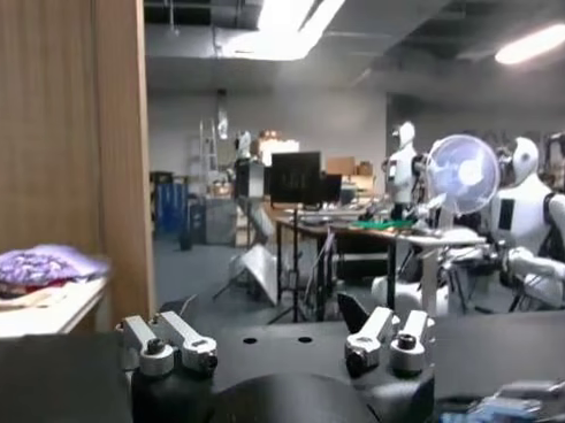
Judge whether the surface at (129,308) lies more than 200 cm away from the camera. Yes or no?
no
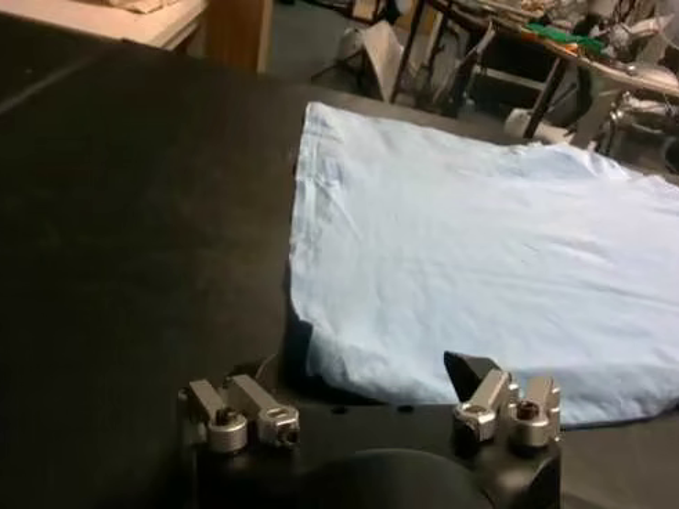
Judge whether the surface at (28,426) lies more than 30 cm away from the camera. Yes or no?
no
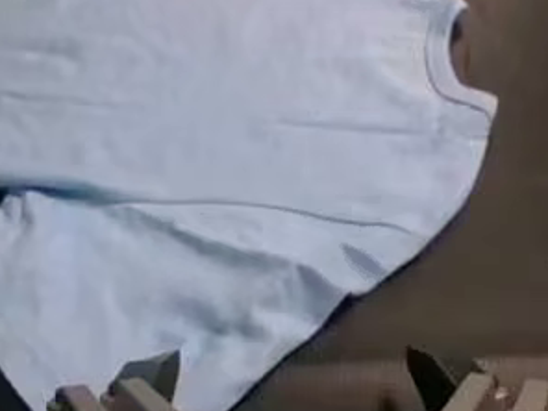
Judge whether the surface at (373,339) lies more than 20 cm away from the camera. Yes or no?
yes
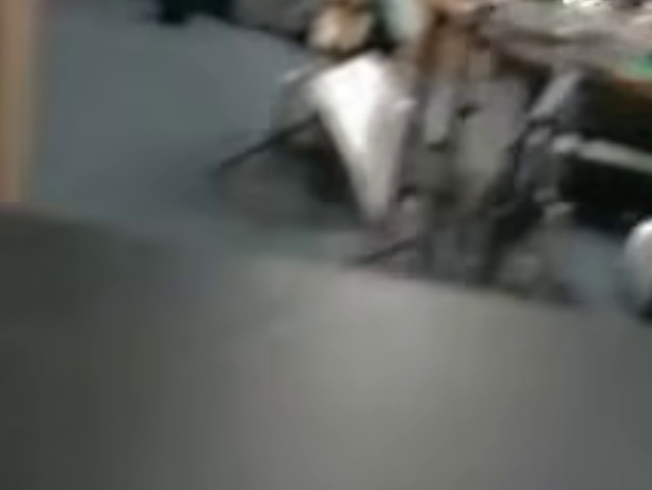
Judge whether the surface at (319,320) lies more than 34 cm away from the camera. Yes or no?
yes
